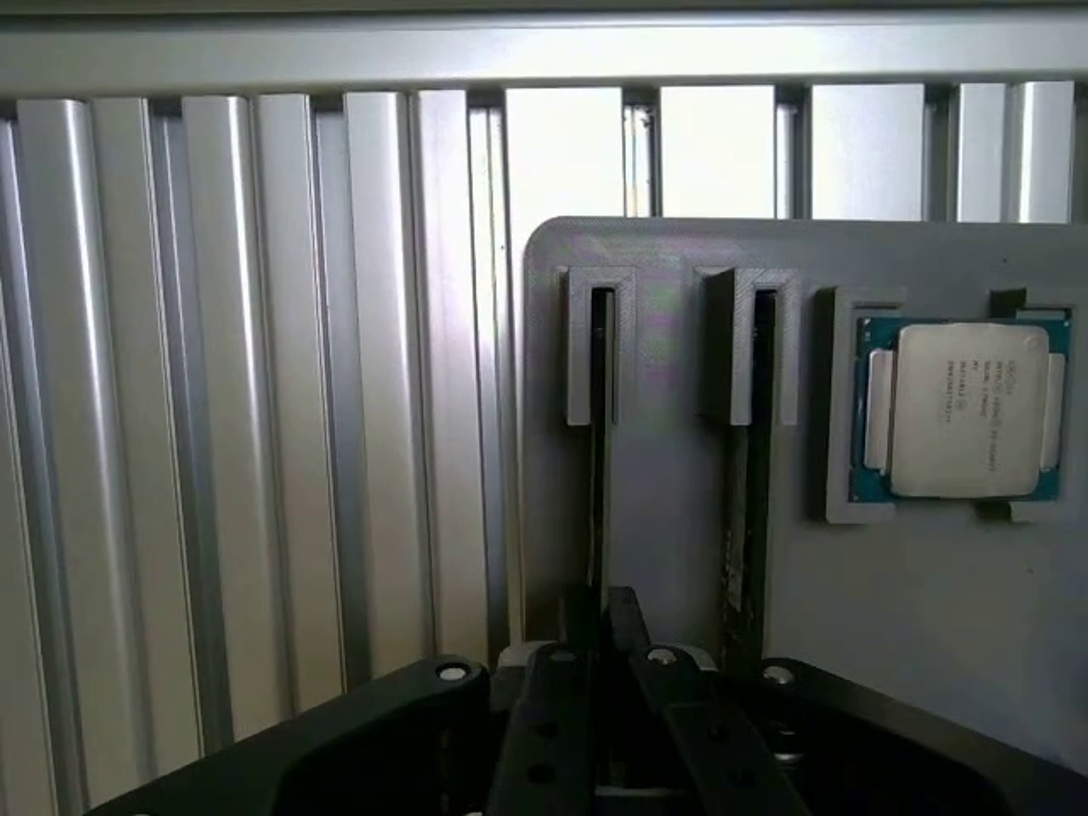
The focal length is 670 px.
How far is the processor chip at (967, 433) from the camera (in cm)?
15.9
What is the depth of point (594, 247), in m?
0.166
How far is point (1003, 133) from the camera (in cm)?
17.6
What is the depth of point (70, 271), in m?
0.169
